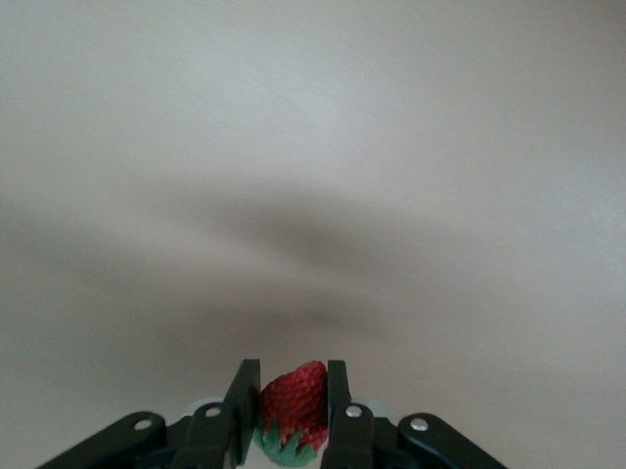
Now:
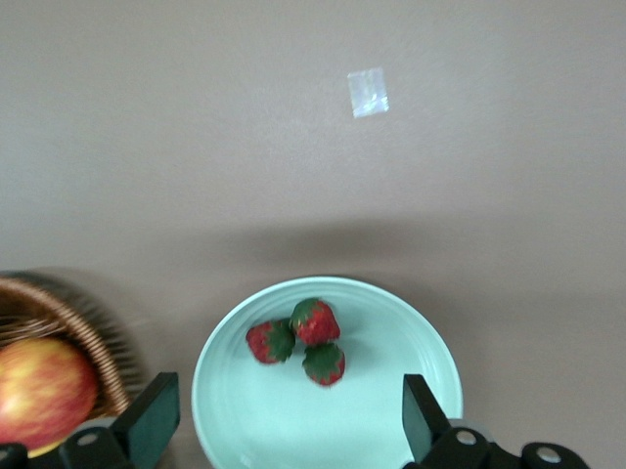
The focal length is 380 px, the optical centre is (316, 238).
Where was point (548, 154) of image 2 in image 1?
[92, 153]
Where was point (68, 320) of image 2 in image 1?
out of view
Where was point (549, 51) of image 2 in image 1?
[114, 55]
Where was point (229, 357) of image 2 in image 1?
out of view
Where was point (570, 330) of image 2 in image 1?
[79, 324]
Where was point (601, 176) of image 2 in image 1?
[135, 193]
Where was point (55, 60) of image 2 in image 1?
out of view
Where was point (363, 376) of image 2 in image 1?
out of view
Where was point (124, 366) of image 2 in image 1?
out of view
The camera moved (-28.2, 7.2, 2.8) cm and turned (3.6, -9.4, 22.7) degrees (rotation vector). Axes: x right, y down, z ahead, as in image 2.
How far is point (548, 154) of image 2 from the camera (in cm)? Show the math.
In image 1: (92, 153)
Lens distortion: small
Without the rotation = (92, 153) rotated by (-3.6, 9.4, -22.7) degrees = (160, 256)
Parallax in x = 160 − 548 = -388 px
Pixels from centre = 160 − 316 = -156 px
Depth = (focal length × move right − pixels from centre × move ahead) / parallax = (380 × (-28.2) − (-156) × 2.8) / (-388) = (-10716 − (-436.8)) / (-388) = -10279.2 / (-388) = 26.5 cm
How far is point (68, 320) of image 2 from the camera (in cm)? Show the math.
In image 1: out of view, so can't triangulate
Estimated depth ≈ 26.6 cm
